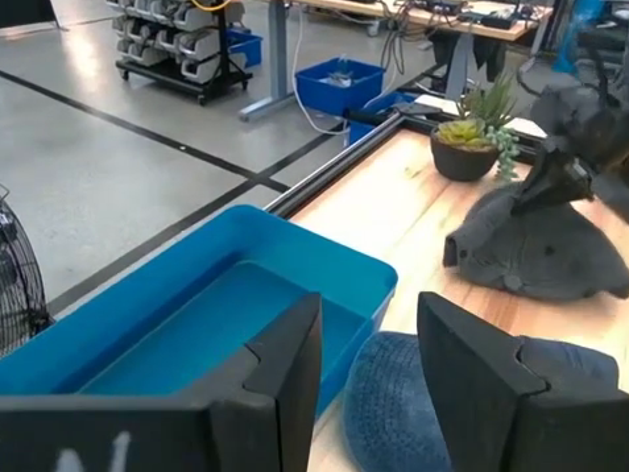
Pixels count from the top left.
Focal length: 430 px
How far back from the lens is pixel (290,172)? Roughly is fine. 236 centimetres
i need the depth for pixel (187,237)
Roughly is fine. 39 centimetres
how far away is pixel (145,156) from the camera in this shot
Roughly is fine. 245 centimetres
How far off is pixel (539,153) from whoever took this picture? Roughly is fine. 41 centimetres
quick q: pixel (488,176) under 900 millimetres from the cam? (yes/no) Yes
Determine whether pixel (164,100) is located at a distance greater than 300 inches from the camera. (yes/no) No
